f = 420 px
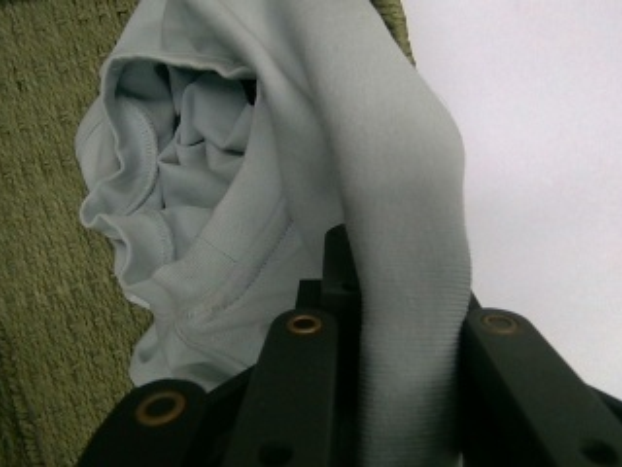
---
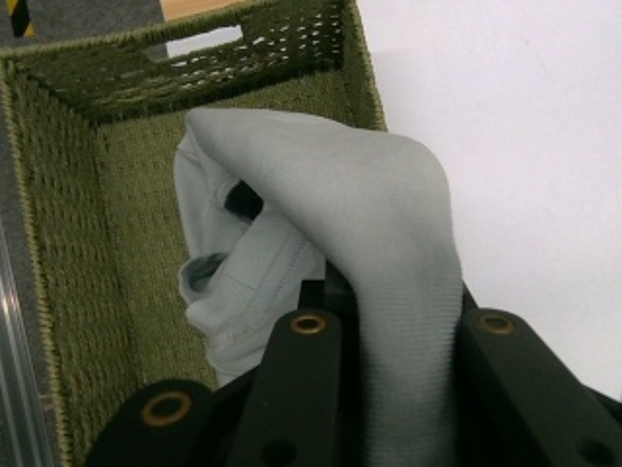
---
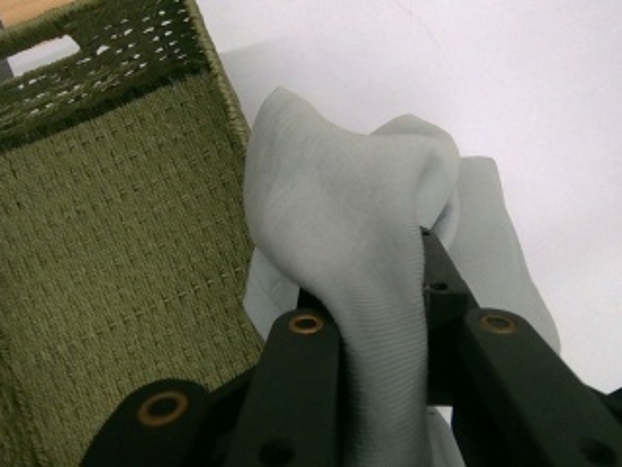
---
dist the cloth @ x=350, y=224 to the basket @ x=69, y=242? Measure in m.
Around 0.349 meters

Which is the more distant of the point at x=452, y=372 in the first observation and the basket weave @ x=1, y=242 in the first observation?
The basket weave @ x=1, y=242 in the first observation

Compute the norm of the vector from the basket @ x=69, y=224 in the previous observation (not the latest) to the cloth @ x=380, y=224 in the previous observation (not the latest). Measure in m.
Around 0.329 meters

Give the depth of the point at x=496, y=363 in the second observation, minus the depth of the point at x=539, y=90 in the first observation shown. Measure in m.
-0.216 meters

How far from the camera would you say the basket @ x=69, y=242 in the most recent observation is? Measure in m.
Around 0.367 meters

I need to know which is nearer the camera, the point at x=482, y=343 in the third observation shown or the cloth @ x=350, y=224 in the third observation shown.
The point at x=482, y=343 in the third observation shown

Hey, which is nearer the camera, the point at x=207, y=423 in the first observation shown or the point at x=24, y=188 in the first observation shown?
The point at x=207, y=423 in the first observation shown

